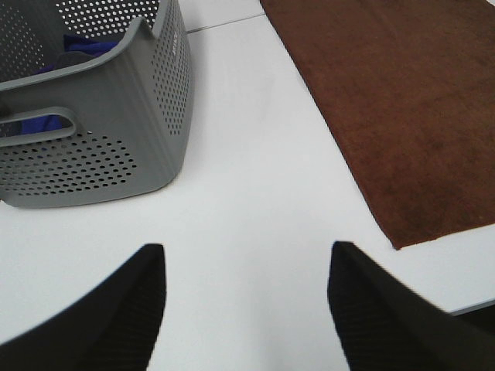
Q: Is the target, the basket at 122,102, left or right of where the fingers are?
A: It's left for the basket at 122,102.
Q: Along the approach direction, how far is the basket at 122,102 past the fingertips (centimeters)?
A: 25.4 centimeters or so.
